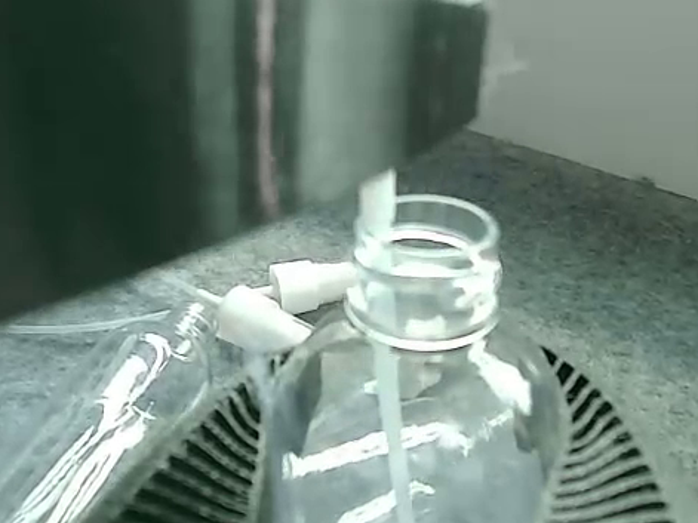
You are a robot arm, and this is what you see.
The depth of the spot at (629, 145) is 41.7 cm.
The spot at (657, 353) lies at roughly 29.9 cm from the camera.
The depth at the spot at (223, 353) is 27.6 cm.
Comparing the spot at (21, 417) and the spot at (683, 163), the more distant object is the spot at (683, 163).
The z-distance from the camera to the spot at (694, 305) is 32.8 cm.
The spot at (657, 377) sits 28.6 cm from the camera.
The distance of the spot at (657, 377) from the spot at (683, 163) is about 18.3 cm.
